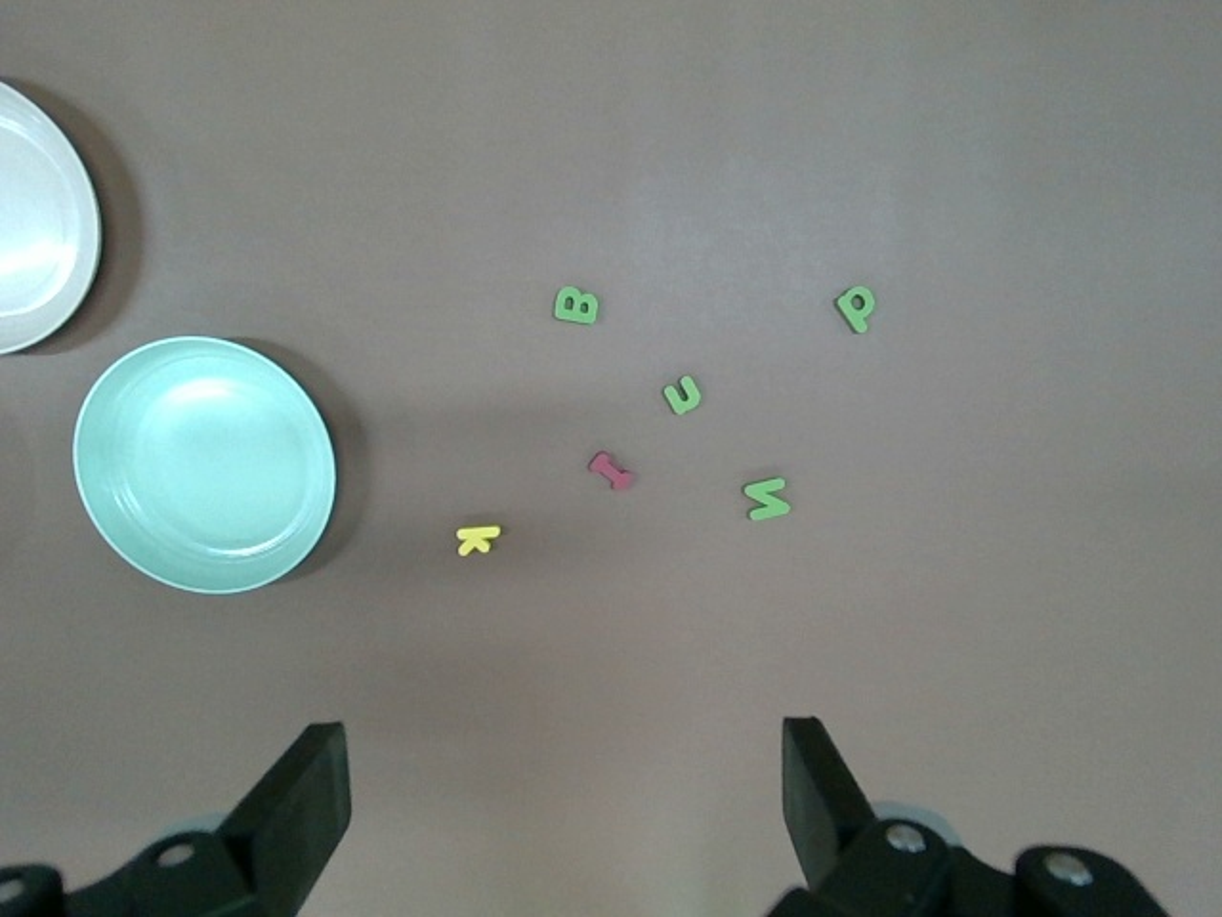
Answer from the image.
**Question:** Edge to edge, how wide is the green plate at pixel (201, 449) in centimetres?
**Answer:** 19.7 centimetres

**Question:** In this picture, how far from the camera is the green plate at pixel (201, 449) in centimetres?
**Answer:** 57.2 centimetres

